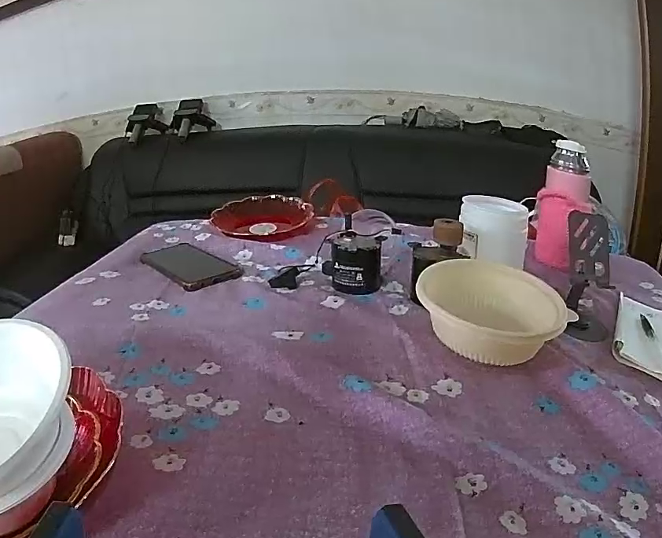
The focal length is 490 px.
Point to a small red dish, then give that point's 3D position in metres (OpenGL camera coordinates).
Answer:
[261,216], at (-0.114, 0.089, -0.808)

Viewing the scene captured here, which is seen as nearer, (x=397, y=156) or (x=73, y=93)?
(x=397, y=156)

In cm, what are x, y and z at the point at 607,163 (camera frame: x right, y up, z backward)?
(114.5, 48.7, -173.1)

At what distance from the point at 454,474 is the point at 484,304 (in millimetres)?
235

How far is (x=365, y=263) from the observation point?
54.5 centimetres

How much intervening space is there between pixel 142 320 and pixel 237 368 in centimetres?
14.3

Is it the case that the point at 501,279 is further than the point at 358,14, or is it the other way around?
the point at 358,14

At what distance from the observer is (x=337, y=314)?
501 millimetres

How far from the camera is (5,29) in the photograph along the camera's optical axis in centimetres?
164.6

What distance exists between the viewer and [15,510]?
180 millimetres

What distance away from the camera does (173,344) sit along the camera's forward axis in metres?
0.43

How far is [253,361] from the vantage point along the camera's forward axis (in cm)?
40.6

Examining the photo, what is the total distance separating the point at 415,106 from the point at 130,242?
134.0 cm

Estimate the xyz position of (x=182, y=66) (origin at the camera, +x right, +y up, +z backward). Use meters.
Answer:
(-0.527, 0.824, -1.734)

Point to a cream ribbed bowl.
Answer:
[490, 321]

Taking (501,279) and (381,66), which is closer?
(501,279)

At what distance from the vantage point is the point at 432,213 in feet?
5.21

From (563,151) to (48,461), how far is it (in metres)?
0.69

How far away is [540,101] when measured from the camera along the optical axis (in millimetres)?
1701
